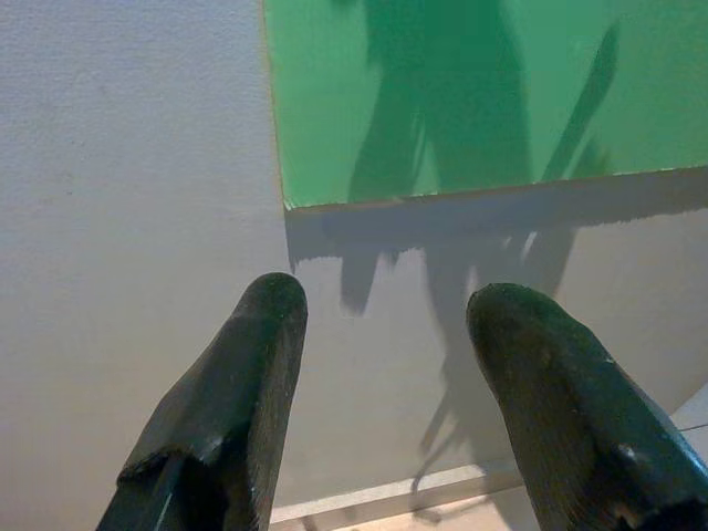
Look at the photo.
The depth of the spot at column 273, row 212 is 0.291 m.
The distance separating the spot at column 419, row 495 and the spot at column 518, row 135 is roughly 0.646 m.
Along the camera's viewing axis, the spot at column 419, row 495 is 0.735 m out.
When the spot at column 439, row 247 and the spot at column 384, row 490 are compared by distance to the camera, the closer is the spot at column 439, row 247.
